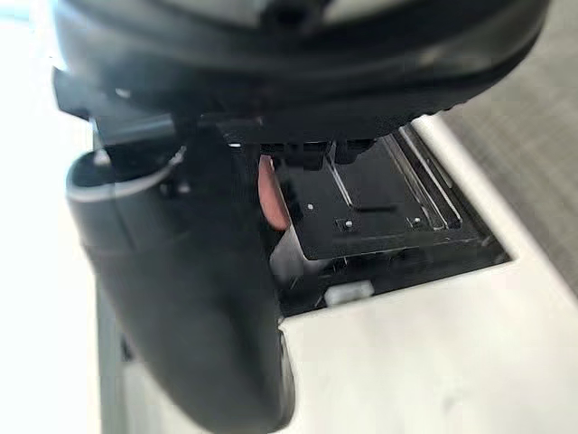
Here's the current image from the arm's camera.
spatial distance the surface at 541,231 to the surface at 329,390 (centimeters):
59
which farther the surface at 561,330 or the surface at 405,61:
surface at 561,330
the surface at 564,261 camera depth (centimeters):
51
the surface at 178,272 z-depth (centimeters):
5
